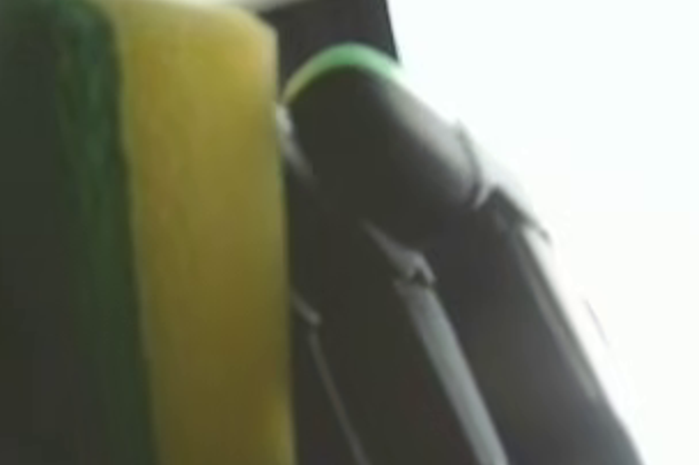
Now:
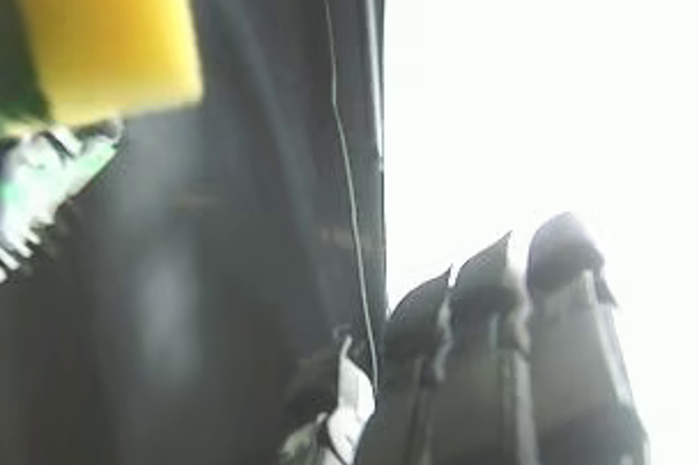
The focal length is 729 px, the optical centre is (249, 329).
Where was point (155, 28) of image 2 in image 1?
moved
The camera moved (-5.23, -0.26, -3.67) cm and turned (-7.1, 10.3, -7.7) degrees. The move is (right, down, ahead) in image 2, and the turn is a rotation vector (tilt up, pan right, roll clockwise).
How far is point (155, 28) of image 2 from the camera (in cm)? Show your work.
Match in image 1: it moved, so can't triangulate
Estimated depth ~ 7.9 cm
